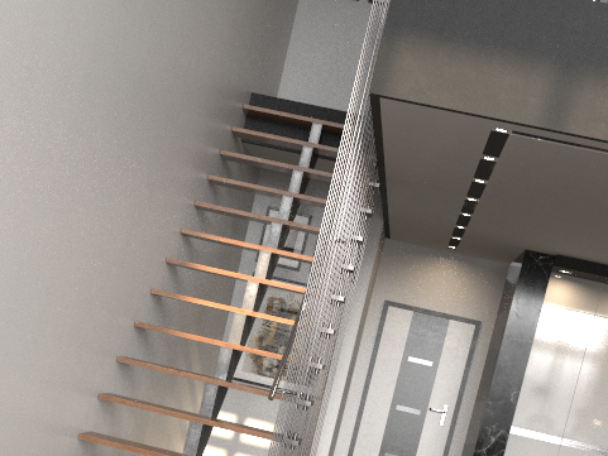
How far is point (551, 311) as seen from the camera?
10024 millimetres

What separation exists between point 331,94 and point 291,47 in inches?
21.7

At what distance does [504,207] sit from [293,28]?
3.31 metres

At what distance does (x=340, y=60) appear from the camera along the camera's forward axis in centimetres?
1034

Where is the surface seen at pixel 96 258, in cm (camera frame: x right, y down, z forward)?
(-106, 15, 572)

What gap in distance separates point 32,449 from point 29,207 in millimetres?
1274

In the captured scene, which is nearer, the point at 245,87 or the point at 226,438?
the point at 245,87

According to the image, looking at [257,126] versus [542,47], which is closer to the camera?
[542,47]

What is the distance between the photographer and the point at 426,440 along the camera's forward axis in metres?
11.0

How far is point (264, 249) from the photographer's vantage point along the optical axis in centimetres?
746

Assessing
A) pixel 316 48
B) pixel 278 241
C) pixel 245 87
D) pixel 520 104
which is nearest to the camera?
pixel 520 104

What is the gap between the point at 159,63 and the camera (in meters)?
6.25

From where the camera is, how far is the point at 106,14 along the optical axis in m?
5.22

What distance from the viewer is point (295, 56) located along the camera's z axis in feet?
34.1

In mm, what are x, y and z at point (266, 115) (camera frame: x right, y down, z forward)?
(-298, -838, 8909)

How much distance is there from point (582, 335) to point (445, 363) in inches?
61.9

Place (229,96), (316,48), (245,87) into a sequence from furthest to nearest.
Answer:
1. (316,48)
2. (245,87)
3. (229,96)

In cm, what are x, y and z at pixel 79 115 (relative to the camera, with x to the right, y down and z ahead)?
(-100, -49, 507)

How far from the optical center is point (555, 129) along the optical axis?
5476 millimetres

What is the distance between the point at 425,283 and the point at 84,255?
6175 mm

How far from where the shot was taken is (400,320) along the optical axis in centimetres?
1117

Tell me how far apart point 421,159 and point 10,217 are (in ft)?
10.2

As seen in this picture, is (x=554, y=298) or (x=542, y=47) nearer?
(x=542, y=47)
